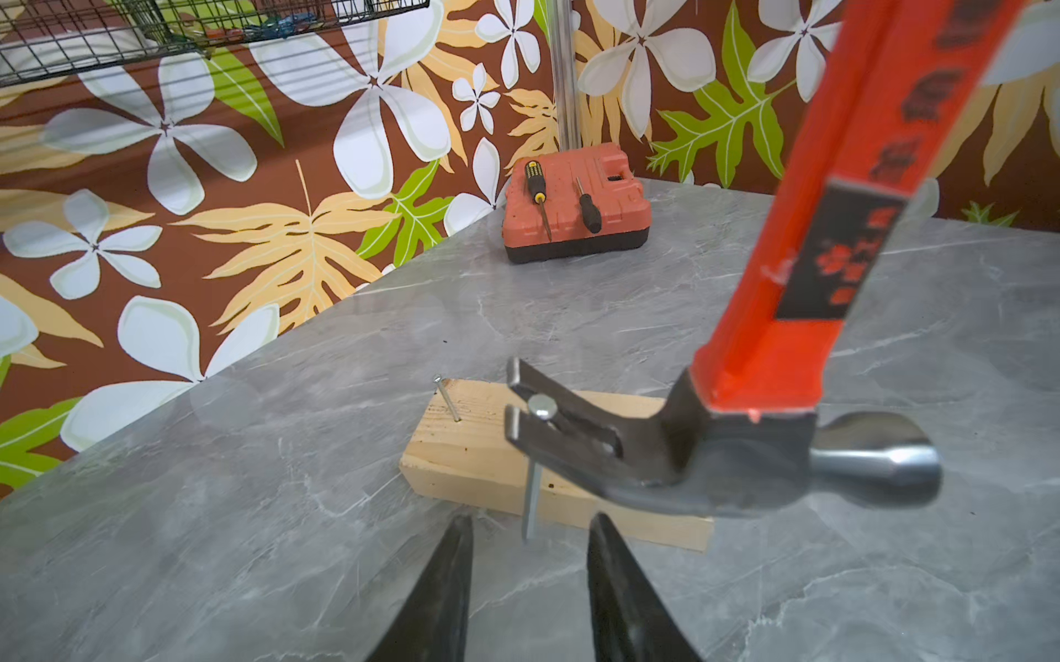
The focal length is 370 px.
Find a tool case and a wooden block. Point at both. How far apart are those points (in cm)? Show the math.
Tool case: at (598, 164), depth ≈ 57.8 cm
Wooden block: at (461, 465), depth ≈ 25.3 cm
Gap in the image plane ≈ 36.0 cm
Depth gap = 57.8 - 25.3 = 32.5 cm
Distance = √(gap in the image plane² + depth gap²) = √(36.0² + 32.5²) = 48.5 cm
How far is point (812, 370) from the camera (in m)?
0.073
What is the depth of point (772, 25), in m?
0.493
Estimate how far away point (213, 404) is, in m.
0.405
